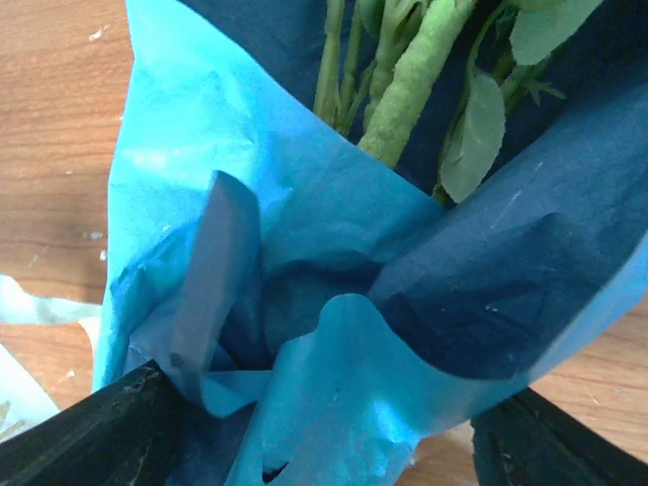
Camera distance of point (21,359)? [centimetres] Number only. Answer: 17.8
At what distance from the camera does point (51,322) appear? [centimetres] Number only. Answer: 17.2
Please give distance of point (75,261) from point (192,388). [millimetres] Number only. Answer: 121
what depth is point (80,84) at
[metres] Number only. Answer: 0.162
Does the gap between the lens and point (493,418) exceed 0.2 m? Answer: No.
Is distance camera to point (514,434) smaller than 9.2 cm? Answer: Yes.
